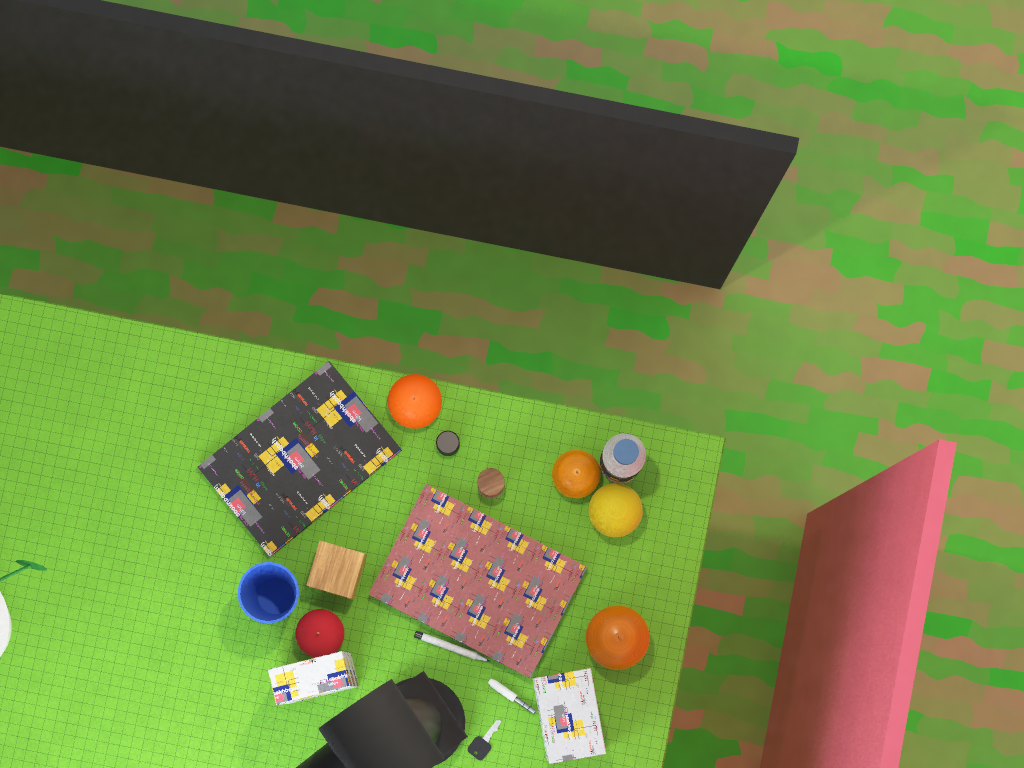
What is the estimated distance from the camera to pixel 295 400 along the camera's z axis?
3.17 m

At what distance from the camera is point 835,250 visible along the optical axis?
13.630 feet

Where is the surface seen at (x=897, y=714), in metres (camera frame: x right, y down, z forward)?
(0.429, 0.367, 2.842)

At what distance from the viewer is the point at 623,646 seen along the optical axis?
3083 mm

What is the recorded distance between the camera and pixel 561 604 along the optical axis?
10.297ft

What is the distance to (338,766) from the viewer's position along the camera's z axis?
95.52 inches

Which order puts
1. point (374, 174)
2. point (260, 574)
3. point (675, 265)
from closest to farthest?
point (260, 574), point (374, 174), point (675, 265)

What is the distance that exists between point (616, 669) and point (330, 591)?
0.36 meters

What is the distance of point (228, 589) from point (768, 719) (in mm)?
1214

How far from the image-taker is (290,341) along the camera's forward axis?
4.13 m

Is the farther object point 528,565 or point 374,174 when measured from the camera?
point 374,174

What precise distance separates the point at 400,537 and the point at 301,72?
0.59 m

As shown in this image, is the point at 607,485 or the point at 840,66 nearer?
the point at 607,485

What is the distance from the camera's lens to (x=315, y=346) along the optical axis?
4.13 m

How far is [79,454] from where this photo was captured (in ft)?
10.42

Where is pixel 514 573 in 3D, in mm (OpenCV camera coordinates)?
(3, 233, 3143)

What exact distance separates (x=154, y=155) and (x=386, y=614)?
3.632 feet
